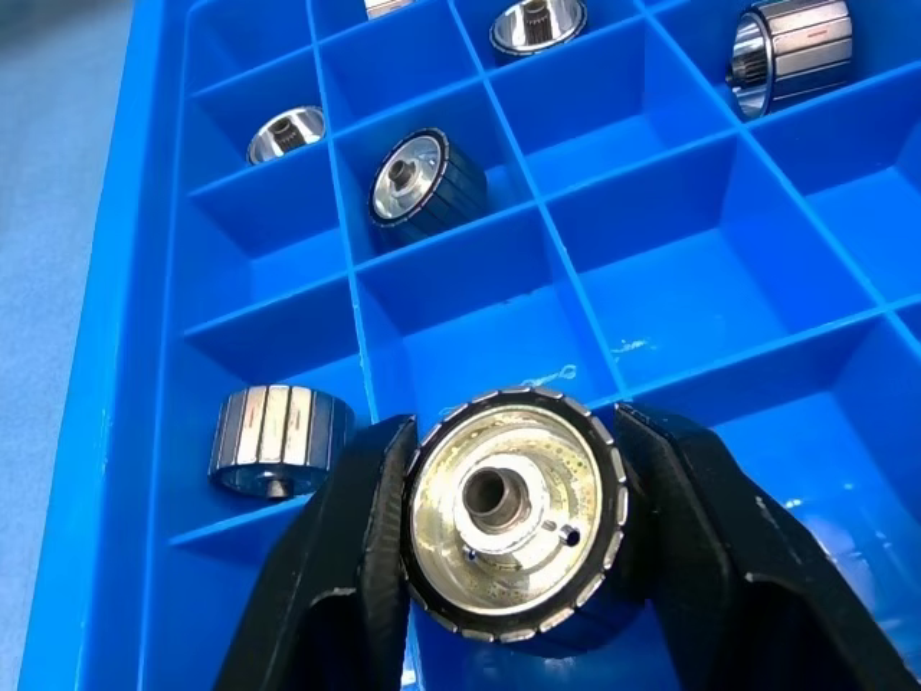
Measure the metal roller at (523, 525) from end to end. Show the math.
Real size: about 3.9 cm
Opposite edges: (511, 645), (537, 387)
Size in pixels = sqrt((537 - 511)^2 + (645 - 387)^2) = 259 px
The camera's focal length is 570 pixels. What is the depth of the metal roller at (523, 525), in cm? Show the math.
Distance from the camera = focal length * real size / size in pixels = 570 * 3.9 / 259 = 8.6 cm
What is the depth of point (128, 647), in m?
0.092
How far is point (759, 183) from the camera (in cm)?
12.3
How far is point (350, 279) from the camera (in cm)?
12.9
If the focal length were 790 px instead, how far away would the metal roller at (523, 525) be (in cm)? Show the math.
Distance from the camera = focal length * real size / size in pixels = 790 * 3.9 / 259 = 11.9 cm
